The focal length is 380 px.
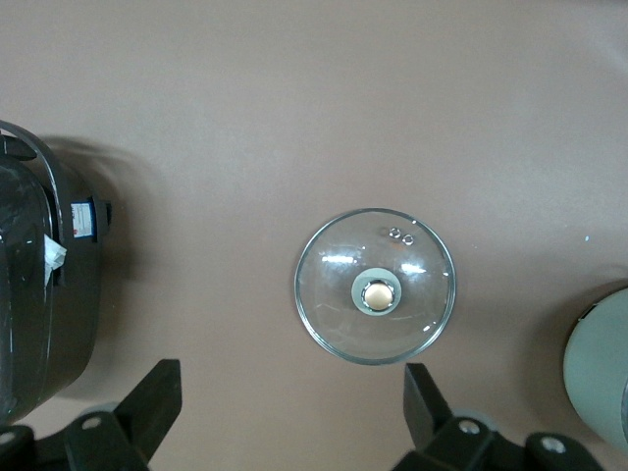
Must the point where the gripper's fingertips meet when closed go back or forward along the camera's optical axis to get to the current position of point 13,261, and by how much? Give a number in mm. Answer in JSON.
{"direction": "forward", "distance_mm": 255}

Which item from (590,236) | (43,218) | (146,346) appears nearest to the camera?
(43,218)

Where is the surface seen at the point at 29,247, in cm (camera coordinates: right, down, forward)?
(-32.6, 0.9, 42.8)

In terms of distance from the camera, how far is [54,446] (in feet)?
0.332

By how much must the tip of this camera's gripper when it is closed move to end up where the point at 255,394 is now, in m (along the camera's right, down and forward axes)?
(-0.087, 0.185, 0.438)

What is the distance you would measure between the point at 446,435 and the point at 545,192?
0.548 metres

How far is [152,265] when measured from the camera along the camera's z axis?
1.936 feet

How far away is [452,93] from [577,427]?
1.771 ft

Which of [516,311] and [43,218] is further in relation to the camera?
[516,311]

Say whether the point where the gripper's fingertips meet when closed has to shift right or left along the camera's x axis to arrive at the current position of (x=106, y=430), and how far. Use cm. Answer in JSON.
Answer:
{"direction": "left", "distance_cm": 4.6}

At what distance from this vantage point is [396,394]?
23.23 inches

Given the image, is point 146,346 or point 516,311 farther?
point 146,346

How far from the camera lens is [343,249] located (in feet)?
1.874

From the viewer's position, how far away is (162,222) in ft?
1.909

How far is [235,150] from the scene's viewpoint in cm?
56.5

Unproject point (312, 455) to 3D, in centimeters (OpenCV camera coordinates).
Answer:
(-0.7, 34.7, 60.7)

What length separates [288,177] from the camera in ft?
1.853

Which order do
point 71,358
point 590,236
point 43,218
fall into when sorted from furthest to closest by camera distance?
1. point 590,236
2. point 71,358
3. point 43,218

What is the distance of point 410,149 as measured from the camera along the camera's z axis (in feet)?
1.809

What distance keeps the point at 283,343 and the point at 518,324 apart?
1.178ft

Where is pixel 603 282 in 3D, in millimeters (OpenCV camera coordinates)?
(424, 63, 557)

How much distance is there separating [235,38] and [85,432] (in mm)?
566

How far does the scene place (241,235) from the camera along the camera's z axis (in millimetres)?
578

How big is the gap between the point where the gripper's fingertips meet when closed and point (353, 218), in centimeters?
41.7

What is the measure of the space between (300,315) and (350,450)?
23.5 cm

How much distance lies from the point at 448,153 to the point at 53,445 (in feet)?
1.802
